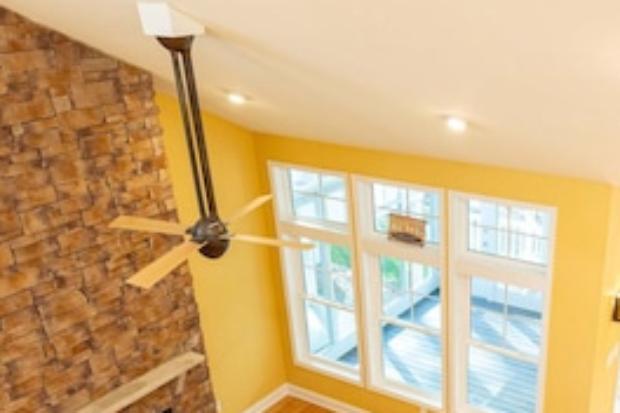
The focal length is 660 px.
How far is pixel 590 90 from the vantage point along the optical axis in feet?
8.83

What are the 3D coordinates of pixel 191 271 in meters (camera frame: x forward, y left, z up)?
(5.87, 0.95, -0.58)

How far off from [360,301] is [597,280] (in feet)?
7.55

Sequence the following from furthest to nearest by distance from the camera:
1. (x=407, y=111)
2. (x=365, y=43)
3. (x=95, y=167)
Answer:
(x=95, y=167) > (x=407, y=111) > (x=365, y=43)

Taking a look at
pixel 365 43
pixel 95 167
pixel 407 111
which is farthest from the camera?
pixel 95 167

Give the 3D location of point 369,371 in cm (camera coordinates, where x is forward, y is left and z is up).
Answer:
(624, -59, -160)

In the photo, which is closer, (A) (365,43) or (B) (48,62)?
(A) (365,43)

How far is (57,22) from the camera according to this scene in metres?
4.22

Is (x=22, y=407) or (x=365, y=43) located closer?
(x=365, y=43)

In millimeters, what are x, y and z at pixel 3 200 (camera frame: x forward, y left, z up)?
(4296, 1693, -18)

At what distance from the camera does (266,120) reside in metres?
5.58

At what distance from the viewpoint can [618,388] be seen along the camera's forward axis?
5.74 meters

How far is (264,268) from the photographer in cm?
668

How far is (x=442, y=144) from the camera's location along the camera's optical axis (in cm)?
451

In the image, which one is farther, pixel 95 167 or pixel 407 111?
pixel 95 167

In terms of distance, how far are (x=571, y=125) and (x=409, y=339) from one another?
4641mm

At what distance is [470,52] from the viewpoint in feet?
8.83

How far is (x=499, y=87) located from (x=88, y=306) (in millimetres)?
3110

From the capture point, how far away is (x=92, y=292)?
474 cm

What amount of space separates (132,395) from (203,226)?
2.18 m

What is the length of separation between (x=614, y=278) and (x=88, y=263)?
3.70 m

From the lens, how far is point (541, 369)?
4.98m

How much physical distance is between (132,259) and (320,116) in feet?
5.41
